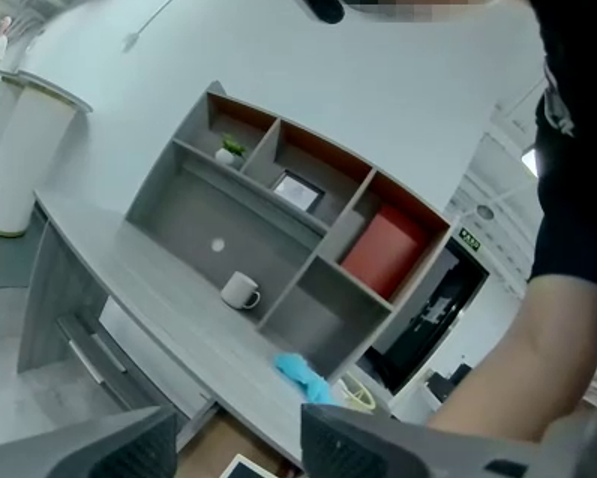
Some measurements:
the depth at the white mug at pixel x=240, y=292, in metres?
0.639
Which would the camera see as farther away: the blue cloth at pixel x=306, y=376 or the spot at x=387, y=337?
spot at x=387, y=337
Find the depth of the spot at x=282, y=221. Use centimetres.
75.8
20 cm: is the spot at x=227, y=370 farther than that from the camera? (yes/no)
Yes
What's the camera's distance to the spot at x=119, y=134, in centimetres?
95.8
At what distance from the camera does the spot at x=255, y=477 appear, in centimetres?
14.1
